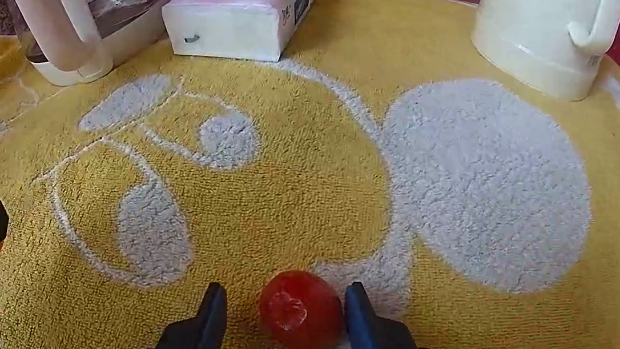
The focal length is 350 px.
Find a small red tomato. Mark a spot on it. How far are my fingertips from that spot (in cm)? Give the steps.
Where the fingertips would meet: at (285, 302), depth ≈ 12.9 cm
Small red tomato: at (301, 313), depth ≈ 10.8 cm
Ahead = object depth − fingertip depth = 10.8 − 12.9 = -2.1 cm
Right of the fingertips ≈ 0.5 cm
Down from the fingertips ≈ -0.2 cm
Distance = √(ahead² + right² + down²) = √((-2.1)² + 0.5² + (-0.2)²) = 2.2 cm
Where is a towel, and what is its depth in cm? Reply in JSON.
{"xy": [487, 185], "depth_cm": 15.5}
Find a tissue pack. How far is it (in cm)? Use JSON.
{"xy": [241, 8], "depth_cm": 20.9}
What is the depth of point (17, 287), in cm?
14.1
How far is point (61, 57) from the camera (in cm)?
19.3
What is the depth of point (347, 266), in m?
0.139
